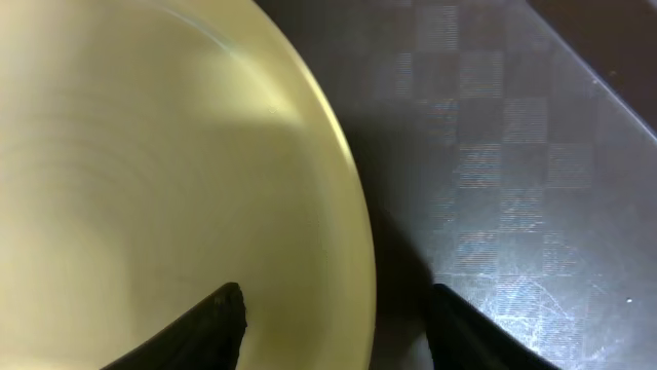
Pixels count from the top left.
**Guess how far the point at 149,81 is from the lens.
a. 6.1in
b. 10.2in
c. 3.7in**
c

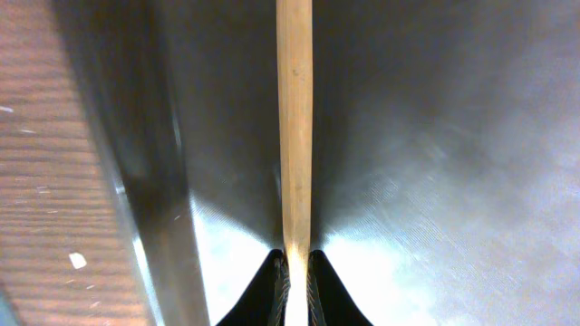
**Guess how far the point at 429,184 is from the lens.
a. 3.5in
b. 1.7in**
a

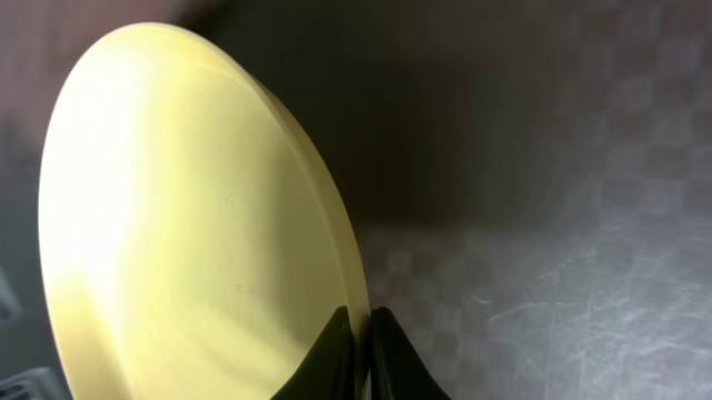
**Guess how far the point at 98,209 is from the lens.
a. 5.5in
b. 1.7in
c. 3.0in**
a

